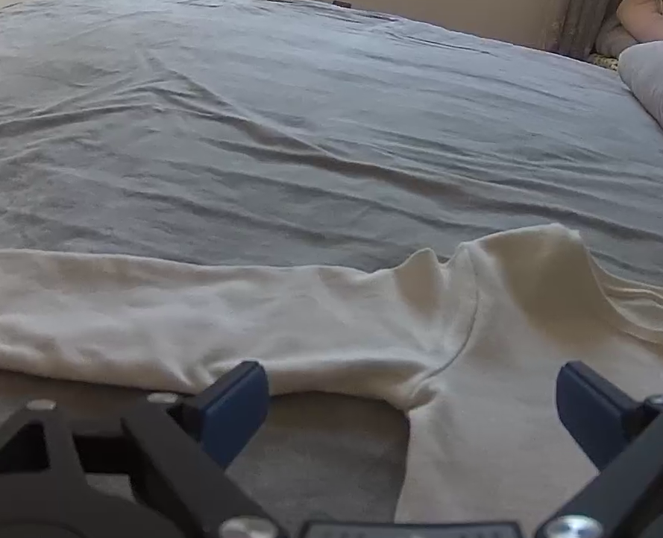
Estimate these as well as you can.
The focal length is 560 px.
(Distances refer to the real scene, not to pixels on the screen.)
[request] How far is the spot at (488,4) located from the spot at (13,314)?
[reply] Roughly 2376 millimetres in a straight line.
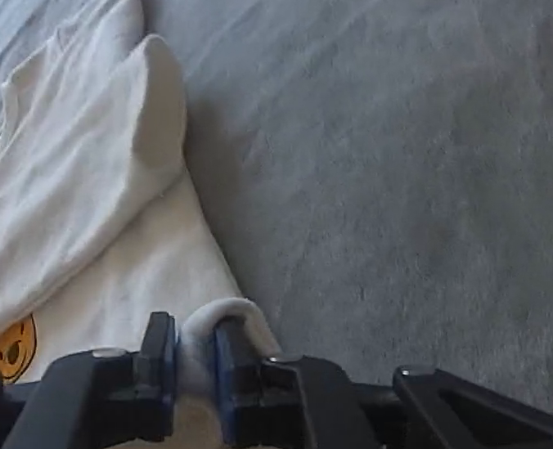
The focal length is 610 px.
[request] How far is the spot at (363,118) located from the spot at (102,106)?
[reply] Roughly 133 millimetres in a straight line.
